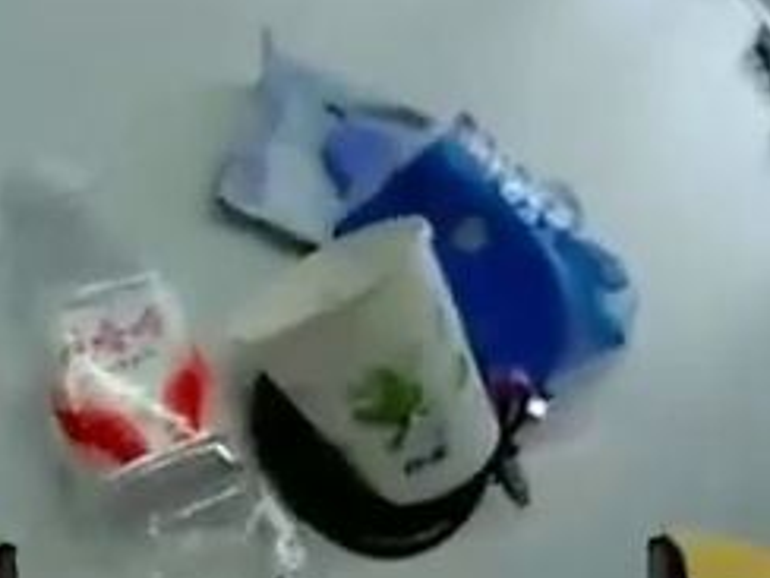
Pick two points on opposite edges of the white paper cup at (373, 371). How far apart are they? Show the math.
Physical size ≈ 5.8 cm
Edges: (293, 400), (466, 339)
Size in the image = √((466 - 293)² + (400 - 339)²) = 183 px
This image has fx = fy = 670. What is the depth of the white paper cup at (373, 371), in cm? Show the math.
Distance = focal length × physical size / size in the image = 670 × 5.8 / 183 = 21.2 cm
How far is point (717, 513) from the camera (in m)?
0.321
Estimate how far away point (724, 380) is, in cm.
39.1
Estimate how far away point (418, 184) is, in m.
0.290
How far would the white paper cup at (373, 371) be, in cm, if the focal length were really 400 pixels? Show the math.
Distance = focal length × physical size / size in the image = 400 × 5.8 / 183 = 12.7 cm
